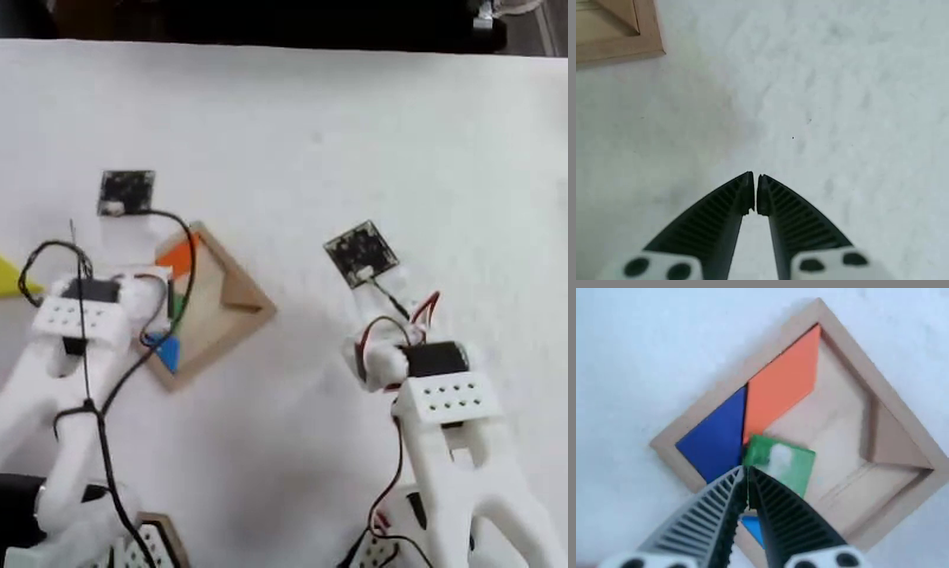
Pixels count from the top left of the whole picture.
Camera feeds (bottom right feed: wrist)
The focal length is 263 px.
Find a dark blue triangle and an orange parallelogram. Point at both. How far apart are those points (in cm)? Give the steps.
Dark blue triangle: at (716, 442), depth: about 14.1 cm
Orange parallelogram: at (783, 384), depth: about 14.4 cm
Difference in the image plane: about 4.8 cm
Depth difference = 14.4 - 14.1 = 0.3 cm
Straight-line distance = sqrt(difference in the image plane^2 + depth difference^2) = sqrt(4.8^2 + 0.3^2) = 4.8 cm
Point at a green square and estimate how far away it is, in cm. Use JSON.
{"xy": [780, 463], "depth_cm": 14.1}
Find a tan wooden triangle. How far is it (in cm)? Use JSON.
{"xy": [891, 442], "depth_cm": 14.9}
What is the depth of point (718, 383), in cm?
14.3
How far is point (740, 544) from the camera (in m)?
0.146
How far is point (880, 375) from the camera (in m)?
0.147
